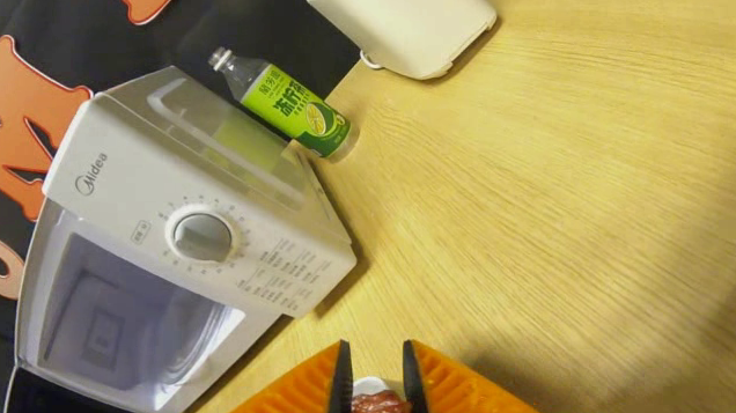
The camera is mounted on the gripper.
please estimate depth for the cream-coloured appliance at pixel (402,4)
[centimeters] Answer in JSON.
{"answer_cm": 31.0}
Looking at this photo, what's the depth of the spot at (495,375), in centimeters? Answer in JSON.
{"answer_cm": 16.4}
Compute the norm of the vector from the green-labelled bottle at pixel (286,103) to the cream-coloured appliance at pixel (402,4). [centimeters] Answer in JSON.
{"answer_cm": 17.7}
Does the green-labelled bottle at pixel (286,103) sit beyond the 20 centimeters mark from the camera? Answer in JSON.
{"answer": true}
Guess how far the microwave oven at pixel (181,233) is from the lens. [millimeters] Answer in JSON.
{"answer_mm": 217}
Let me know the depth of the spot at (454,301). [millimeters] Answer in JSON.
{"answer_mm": 214}
